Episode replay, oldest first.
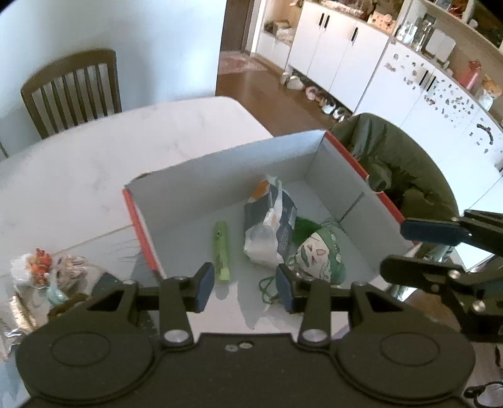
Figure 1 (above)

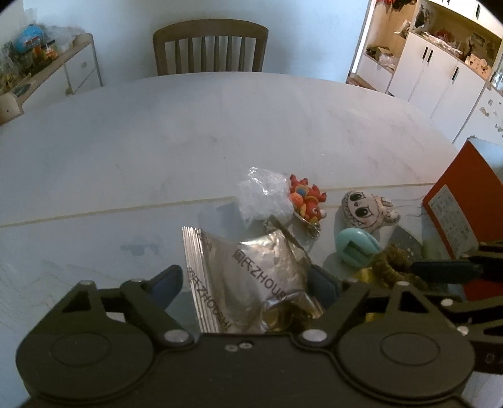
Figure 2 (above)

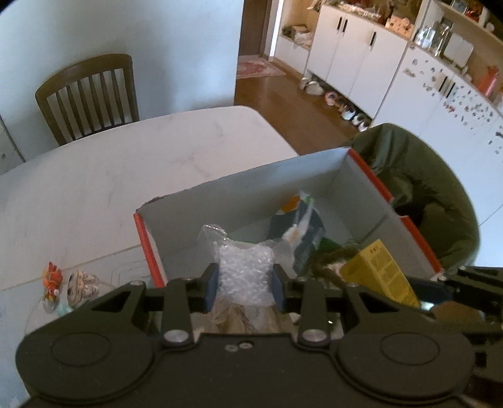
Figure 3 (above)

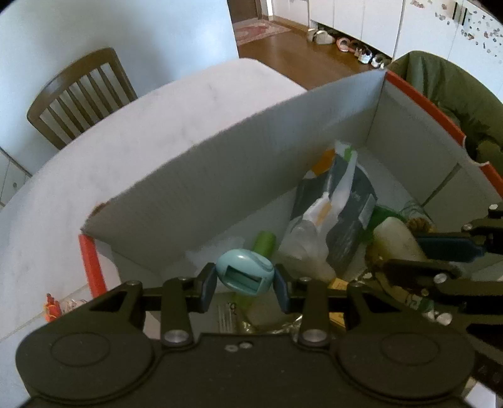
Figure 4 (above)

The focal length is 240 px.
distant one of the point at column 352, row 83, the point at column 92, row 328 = point at column 352, row 83
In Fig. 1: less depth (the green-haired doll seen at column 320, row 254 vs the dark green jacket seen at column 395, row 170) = green-haired doll
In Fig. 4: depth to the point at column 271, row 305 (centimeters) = 17
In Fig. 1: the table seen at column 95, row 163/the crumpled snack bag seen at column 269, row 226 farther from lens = table
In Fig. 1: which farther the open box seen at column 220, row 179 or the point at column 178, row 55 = point at column 178, row 55
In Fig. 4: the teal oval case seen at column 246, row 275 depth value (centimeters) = 13
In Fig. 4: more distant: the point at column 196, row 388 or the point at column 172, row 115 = point at column 172, row 115
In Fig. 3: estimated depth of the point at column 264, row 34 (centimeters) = 219
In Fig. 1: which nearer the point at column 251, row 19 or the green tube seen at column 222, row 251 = green tube seen at column 222, row 251
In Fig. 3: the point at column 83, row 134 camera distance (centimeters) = 78
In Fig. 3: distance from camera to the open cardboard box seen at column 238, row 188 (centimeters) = 24
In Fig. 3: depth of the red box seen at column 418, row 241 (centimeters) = 22
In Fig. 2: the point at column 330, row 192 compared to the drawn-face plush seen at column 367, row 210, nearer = drawn-face plush seen at column 367, row 210
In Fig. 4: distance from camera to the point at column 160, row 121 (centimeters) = 30
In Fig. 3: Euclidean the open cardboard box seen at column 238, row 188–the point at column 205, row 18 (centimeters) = 97
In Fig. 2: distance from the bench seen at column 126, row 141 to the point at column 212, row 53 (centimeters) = 73
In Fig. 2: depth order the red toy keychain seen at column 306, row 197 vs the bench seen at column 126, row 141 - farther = bench
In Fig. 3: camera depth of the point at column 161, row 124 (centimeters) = 42
